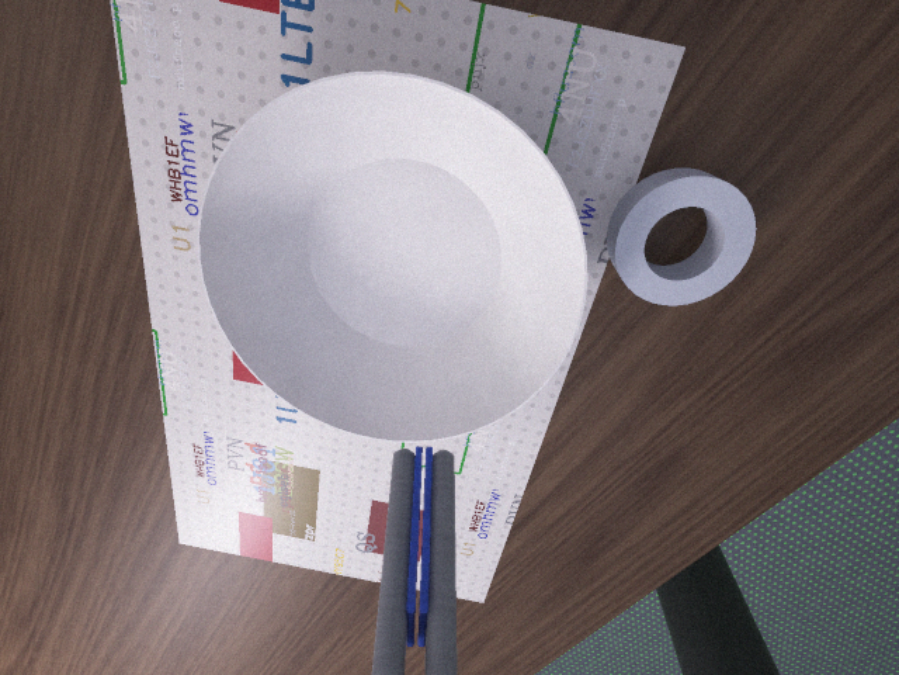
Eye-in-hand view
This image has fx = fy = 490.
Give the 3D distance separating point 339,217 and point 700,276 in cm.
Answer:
16.2
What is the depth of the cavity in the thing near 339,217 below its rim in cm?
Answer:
3.7
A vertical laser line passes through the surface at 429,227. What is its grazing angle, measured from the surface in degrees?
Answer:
90
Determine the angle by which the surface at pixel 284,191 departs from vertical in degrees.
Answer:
49
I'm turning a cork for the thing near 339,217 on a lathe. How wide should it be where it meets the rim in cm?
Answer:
15.6
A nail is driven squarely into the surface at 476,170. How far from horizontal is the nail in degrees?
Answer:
52
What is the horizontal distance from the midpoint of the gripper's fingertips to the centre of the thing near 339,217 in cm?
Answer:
2.7
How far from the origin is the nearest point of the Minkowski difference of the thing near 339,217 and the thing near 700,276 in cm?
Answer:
2.4
